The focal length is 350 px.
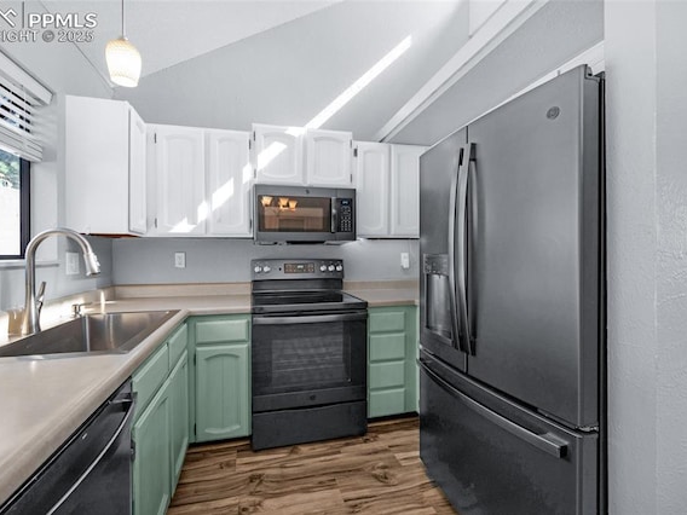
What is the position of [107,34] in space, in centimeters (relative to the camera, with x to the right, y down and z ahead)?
(-142, -134, 206)

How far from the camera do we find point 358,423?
227cm

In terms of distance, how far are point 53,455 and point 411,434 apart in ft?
6.92

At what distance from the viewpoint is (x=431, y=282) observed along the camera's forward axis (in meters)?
1.79

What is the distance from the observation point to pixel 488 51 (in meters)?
1.62

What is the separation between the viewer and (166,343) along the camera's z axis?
59.7 inches

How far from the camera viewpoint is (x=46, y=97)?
1.76 m

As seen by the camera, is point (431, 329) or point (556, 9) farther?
point (431, 329)

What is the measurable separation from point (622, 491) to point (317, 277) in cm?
210

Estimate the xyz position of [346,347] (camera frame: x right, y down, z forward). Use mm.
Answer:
(17, 580, 2270)

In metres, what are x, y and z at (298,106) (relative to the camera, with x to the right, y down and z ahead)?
(-0.37, -1.23, 2.86)

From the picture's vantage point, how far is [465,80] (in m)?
1.89

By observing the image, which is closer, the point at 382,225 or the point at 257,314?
the point at 257,314

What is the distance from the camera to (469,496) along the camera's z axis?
148 cm

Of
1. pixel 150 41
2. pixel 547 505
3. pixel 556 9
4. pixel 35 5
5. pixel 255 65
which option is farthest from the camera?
pixel 255 65

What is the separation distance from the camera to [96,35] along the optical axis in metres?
2.04

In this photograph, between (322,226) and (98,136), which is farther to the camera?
(322,226)

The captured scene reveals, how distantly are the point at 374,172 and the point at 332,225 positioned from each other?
590 mm

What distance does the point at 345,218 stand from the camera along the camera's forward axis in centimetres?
253

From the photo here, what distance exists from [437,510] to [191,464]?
133 cm

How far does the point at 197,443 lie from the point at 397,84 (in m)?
3.07

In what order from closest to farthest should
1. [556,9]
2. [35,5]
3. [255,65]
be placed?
[556,9]
[35,5]
[255,65]

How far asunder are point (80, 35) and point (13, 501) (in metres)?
2.36
